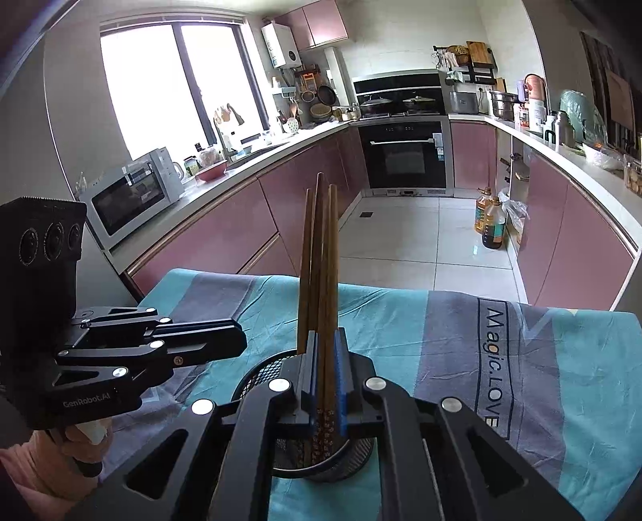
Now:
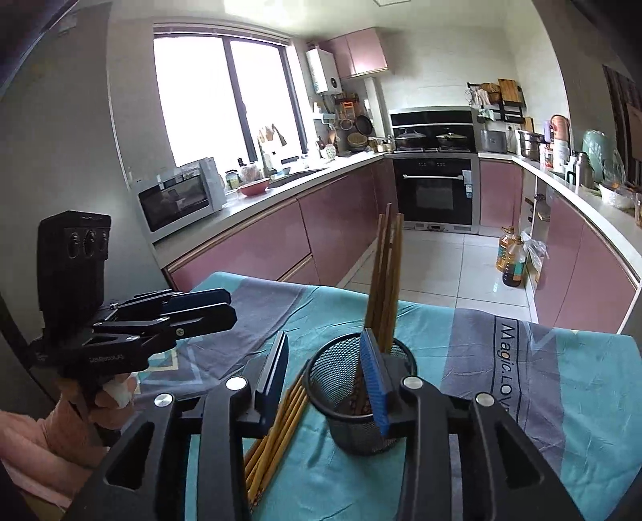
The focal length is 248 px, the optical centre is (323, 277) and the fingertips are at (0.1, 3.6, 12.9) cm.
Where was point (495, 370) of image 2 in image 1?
[481, 370]
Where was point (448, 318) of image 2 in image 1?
[421, 304]
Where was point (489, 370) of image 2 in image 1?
[474, 371]
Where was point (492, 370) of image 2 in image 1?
[477, 370]
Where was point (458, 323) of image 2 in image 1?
[433, 310]
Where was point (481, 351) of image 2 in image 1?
[463, 345]
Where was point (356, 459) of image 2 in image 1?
[318, 486]
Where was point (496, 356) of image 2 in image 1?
[481, 351]
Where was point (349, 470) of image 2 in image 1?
[310, 498]
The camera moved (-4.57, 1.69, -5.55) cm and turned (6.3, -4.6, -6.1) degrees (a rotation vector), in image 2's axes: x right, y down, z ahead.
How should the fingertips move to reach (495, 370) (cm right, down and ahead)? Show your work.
Match in image 1: (481, 370)
Lens distortion: large, but it mostly cancels out here
Corrected for the turn = (481, 370) rotated by (-6.3, 4.6, 6.1) degrees = (507, 429)
Parallax in y = 429 − 370 = 59 px
Pixels from centre = 429 − 277 = 152 px
Depth = (focal length × move down − pixels from centre × move ahead) ÷ parallax = (248 × 1.69 − 152 × (-5.55)) ÷ 59 = (419.12 − (-843.6)) ÷ 59 = 1262.72 ÷ 59 = 21.4 cm
Right of the camera ≈ 19.4 cm
Down from the camera ≈ 10.5 cm
Offset = (right, down, depth) − fingertips = (19.4, 10.5, 21.4) − (0.1, 3.6, 12.9) = (19.3, 6.9, 8.5) cm
Between the fingers? no
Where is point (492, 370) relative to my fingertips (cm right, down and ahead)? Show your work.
Match in image 1: (477, 370)
Lens distortion: large, but it mostly cancels out here
Corrected for the turn = (477, 370) rotated by (-6.3, 4.6, 6.1) degrees = (502, 428)
Parallax in y = 428 − 370 = 58 px
Pixels from centre = 428 − 277 = 151 px
Depth = (focal length × move down − pixels from centre × move ahead) ÷ parallax = (248 × 1.69 − 151 × (-5.55)) ÷ 58 = (419.12 − (-838.05)) ÷ 58 = 1257.17 ÷ 58 = 21.7 cm
Right of the camera ≈ 19.2 cm
Down from the camera ≈ 10.5 cm
Offset = (right, down, depth) − fingertips = (19.2, 10.5, 21.7) − (0.1, 3.6, 12.9) = (19.1, 6.9, 8.8) cm
Between the fingers? no
